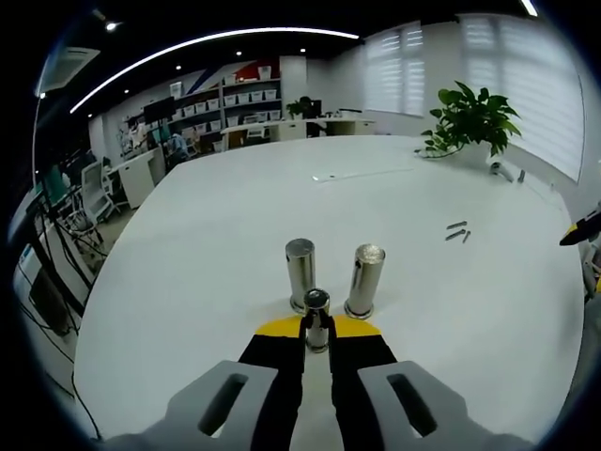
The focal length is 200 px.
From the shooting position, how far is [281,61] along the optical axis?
11.762ft

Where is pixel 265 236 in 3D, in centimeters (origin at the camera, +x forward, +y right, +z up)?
(25.2, -6.3, -0.8)

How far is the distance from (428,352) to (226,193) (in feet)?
1.367

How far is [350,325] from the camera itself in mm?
91

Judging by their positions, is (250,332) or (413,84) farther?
(413,84)

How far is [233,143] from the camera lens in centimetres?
415.0

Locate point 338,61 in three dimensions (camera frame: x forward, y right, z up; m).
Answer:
(3.569, 0.604, 4.140)

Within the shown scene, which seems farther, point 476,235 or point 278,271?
point 476,235

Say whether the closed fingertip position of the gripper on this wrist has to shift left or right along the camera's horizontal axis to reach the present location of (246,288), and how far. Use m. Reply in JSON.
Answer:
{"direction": "left", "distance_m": 0.069}

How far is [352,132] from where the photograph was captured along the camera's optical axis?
112.09 inches

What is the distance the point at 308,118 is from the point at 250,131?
5.541ft

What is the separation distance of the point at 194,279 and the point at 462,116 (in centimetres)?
91.3

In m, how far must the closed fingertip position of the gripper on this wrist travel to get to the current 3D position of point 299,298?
0.041

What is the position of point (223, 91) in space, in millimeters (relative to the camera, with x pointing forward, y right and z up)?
(3499, -2120, 3258)

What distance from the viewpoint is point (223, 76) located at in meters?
3.457

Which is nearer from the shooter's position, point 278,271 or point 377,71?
point 278,271

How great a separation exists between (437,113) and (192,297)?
3.029ft

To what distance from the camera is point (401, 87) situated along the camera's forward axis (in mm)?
2375

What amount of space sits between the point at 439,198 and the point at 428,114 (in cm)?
276.9

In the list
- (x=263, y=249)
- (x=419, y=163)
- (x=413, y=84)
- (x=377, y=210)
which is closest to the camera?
(x=263, y=249)

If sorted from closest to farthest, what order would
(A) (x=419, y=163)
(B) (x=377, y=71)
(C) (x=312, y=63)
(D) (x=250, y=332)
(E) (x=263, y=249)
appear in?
(D) (x=250, y=332)
(E) (x=263, y=249)
(A) (x=419, y=163)
(B) (x=377, y=71)
(C) (x=312, y=63)

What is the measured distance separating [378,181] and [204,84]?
5.483 meters

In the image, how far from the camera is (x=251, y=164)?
54.8cm

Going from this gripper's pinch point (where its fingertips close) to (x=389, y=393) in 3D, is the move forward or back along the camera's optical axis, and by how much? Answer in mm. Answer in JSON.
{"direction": "back", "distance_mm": 72}

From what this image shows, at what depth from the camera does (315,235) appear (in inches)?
9.83

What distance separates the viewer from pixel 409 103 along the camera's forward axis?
236.8cm

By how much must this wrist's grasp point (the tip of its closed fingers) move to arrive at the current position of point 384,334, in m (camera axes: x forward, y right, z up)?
(0.021, 0.053, -0.025)
